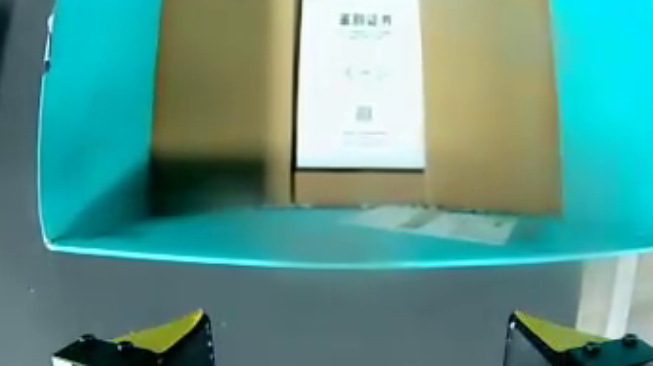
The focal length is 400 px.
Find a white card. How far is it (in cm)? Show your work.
Position in the image: (357, 52)
Endpoints: (298, 81), (422, 81)
Apparent size = 422 - 298 = 124 px
Actual size ~ 10.9 cm
Depth = focal length * actual size / apparent size = 400 * 10.9 / 124 = 35.2 cm
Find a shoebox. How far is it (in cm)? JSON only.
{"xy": [409, 80], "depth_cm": 34.5}
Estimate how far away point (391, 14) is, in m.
0.343
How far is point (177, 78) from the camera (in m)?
0.339
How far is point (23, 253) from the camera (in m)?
0.346
